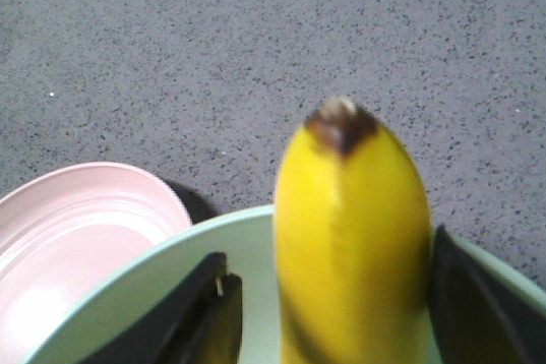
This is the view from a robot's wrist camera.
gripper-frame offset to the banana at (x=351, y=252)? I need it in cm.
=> 0.3 to the right; 1.2 up; 0.5 back
